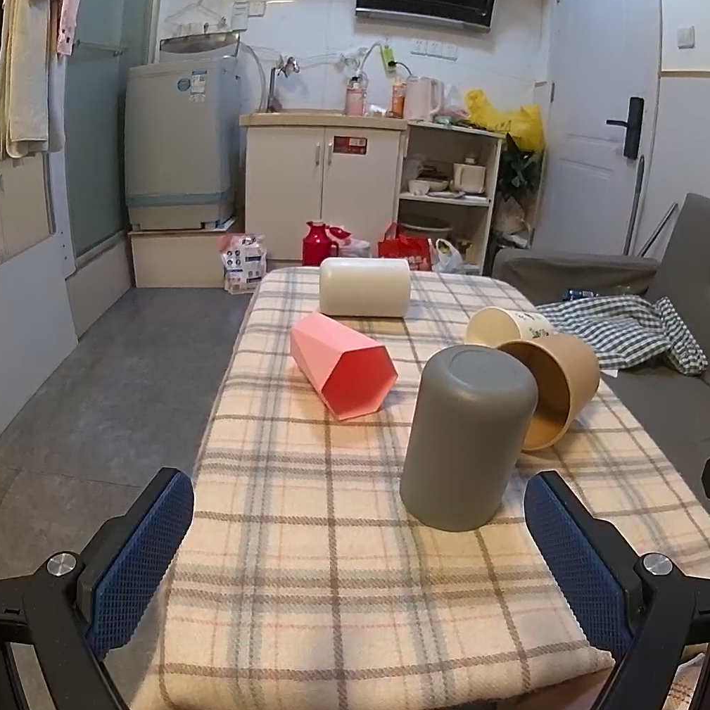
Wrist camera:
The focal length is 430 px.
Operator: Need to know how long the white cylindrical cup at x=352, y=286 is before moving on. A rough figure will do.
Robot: 10 cm
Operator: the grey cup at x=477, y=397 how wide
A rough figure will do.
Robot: 6 cm
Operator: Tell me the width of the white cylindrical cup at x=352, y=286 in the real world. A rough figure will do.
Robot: 7 cm
